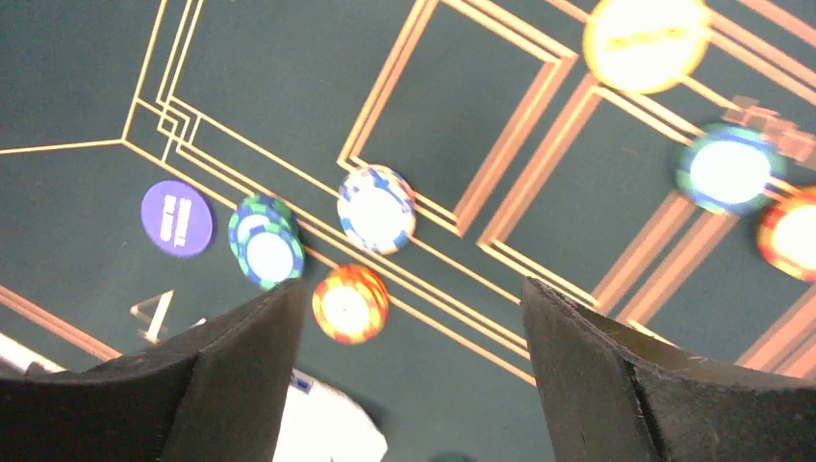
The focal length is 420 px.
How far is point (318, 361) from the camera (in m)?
0.274
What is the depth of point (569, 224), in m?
0.226
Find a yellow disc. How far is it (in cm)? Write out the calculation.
Pixel: (644, 34)
Edges: (583, 46), (706, 46)
Size in the image = 706 - 583 = 123 px
True size ~ 5.6 cm
Depth = focal length * true size / size in the image = 420 * 5.6 / 123 = 19.1 cm
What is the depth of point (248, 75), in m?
0.227
